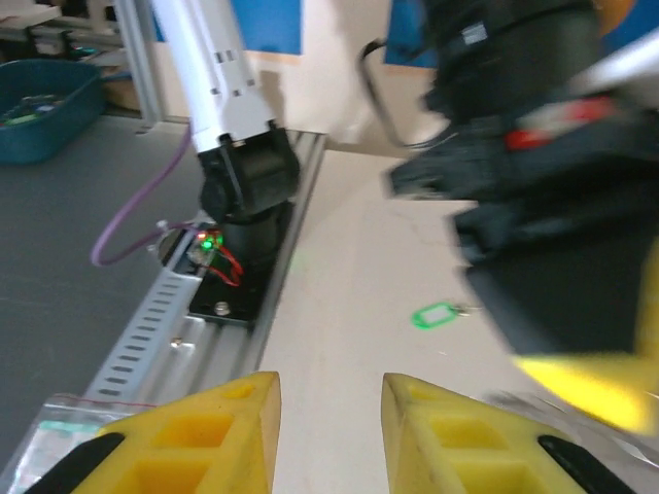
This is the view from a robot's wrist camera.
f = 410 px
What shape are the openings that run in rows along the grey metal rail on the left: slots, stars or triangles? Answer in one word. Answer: Slots
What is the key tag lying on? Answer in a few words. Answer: A pale, flat tabletop
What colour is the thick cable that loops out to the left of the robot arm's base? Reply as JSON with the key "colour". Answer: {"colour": "purple"}
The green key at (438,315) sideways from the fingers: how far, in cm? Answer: Should be 10.8 cm to the right.
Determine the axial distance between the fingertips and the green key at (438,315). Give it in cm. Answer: 26.6 cm in the pointing direction.
